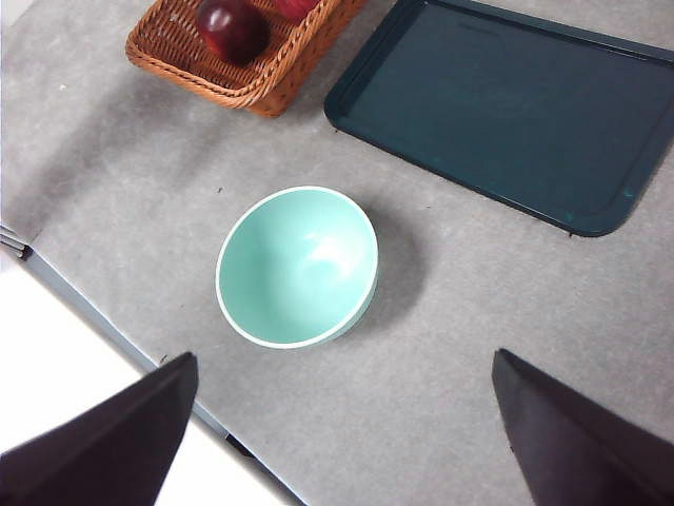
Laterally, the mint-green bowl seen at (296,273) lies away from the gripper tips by 4 cm left.
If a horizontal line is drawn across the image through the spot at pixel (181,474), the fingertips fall above it.
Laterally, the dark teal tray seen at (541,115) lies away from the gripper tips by 15 cm right.
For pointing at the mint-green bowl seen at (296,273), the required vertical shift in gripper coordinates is down.
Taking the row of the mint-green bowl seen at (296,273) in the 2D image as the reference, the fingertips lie below it.
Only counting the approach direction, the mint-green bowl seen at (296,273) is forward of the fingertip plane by 25 cm.
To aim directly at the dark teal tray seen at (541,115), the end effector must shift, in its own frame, up.
